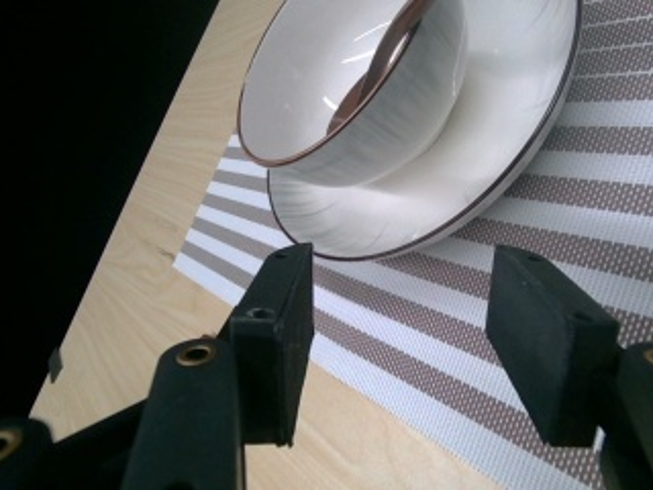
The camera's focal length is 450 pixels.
[request] is the surface at (543,184) closer than 40 centimetres to the camera
Yes or no?
[reply] Yes
[request] Check if the surface at (590,390) is closer to camera than the surface at (458,43). Yes or no?
[reply] Yes
[request] Check if the plate at (496,154) is closer to camera than the surface at (260,393). Yes or no?
[reply] No
[request] distance camera the surface at (315,119)
[reply] 23.8 centimetres
